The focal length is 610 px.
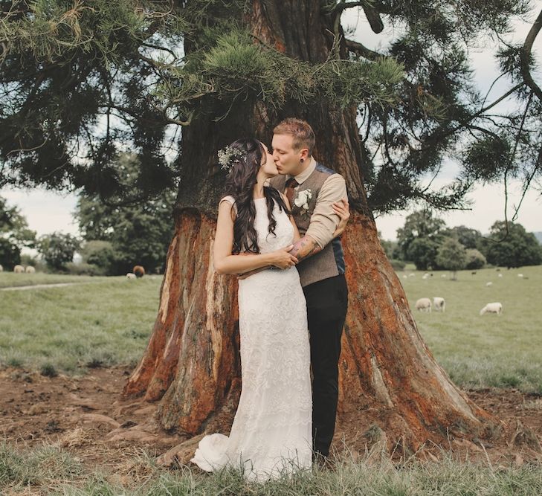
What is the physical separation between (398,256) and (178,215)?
32113 millimetres

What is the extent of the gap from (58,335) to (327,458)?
7.08 m

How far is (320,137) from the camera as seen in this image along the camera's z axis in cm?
475

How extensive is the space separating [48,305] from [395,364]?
1058 centimetres

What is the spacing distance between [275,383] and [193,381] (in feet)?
3.64

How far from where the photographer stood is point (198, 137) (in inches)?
196

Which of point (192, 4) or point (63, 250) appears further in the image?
point (63, 250)

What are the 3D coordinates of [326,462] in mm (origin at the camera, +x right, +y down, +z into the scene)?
(328, 1263, 3586)

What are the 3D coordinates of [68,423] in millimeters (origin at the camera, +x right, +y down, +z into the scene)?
(-1613, 1399, 4863)

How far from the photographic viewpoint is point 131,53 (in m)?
3.90

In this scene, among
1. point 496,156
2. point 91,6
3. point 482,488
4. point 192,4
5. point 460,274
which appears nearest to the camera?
point 482,488

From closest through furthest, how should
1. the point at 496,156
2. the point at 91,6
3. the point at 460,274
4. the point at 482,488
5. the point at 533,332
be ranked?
the point at 482,488 < the point at 91,6 < the point at 496,156 < the point at 533,332 < the point at 460,274

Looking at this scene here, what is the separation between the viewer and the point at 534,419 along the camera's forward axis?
5434mm

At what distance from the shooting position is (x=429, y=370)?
469 cm

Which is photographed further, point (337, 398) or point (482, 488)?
point (337, 398)

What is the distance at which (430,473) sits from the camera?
10.7 ft

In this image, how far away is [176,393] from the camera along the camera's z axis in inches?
175

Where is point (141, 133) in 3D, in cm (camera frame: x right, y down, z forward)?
(-144, -127, 677)

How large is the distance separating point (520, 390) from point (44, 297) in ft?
36.4

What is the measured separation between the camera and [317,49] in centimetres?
496

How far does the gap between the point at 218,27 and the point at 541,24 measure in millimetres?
2674

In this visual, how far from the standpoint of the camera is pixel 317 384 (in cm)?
361

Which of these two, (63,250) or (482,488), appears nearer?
(482,488)
